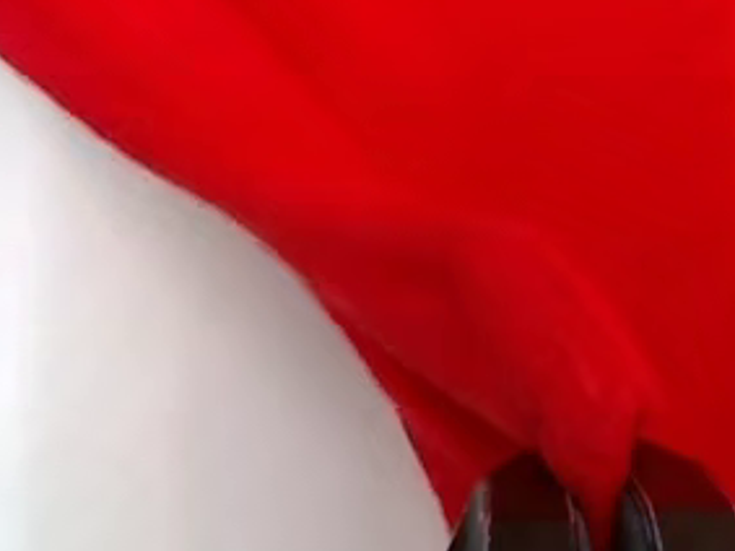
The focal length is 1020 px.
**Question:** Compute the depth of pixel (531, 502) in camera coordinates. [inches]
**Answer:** 2.9 in

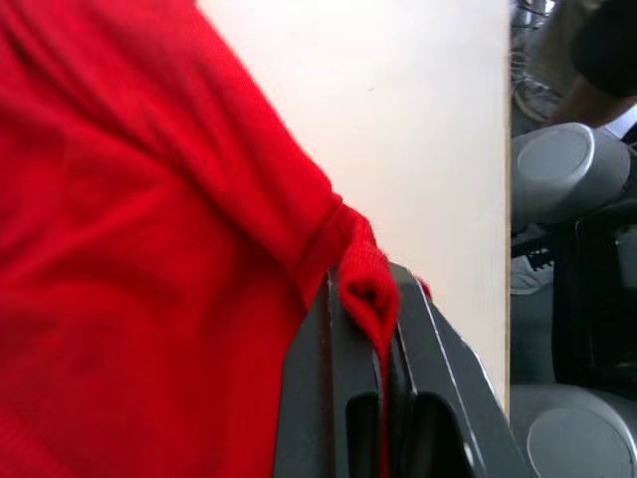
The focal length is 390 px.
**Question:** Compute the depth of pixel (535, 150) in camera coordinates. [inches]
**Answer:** 13.2 in

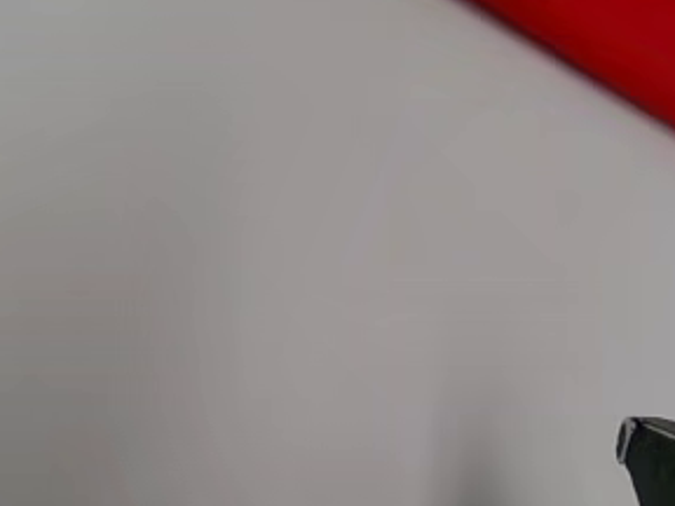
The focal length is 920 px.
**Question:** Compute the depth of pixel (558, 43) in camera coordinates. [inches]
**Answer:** 8.1 in

